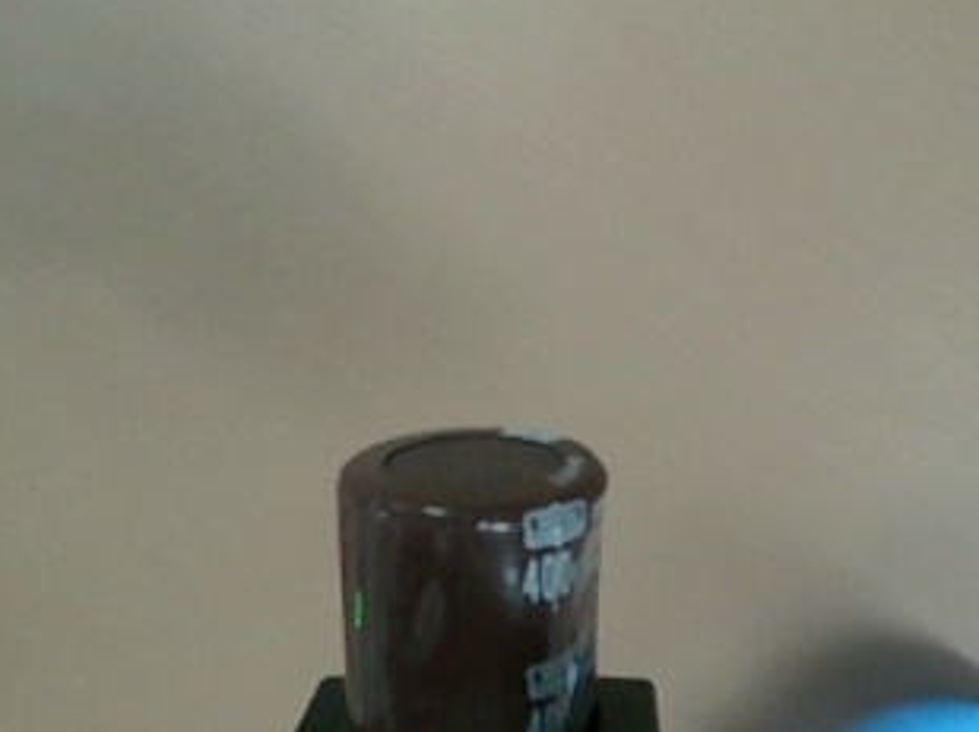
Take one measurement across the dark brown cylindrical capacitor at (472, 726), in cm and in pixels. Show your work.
Actual size ~ 2.6 cm
Opposite edges: (353, 723), (587, 730)
Apparent size = sqrt((587 - 353)**2 + (730 - 723)**2) = 234 px
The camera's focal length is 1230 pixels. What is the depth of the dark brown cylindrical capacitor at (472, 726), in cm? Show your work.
Distance = focal length * actual size / apparent size = 1230 * 2.6 / 234 = 13.7 cm
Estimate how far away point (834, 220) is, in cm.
30.4
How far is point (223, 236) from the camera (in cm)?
32.0
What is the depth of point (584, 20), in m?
0.31
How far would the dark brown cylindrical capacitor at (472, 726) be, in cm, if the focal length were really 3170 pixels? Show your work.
Distance = focal length * actual size / apparent size = 3170 * 2.6 / 234 = 35.2 cm
